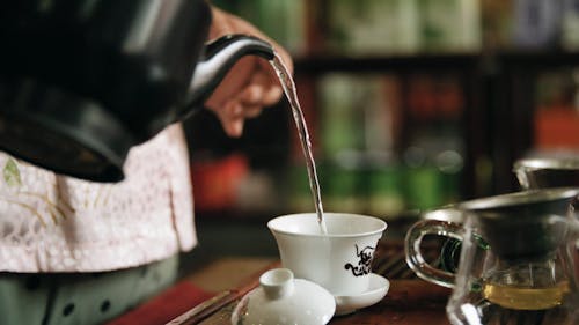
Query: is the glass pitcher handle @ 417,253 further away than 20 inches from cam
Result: yes
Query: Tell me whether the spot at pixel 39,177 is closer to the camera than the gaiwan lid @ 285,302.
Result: no
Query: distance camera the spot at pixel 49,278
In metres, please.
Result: ~1.160 metres
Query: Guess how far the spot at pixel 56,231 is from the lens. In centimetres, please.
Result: ~115.6 centimetres
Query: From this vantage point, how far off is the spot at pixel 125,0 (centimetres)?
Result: ~81.2 centimetres
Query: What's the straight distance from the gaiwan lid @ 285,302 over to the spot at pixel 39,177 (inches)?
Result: ~11.6 inches
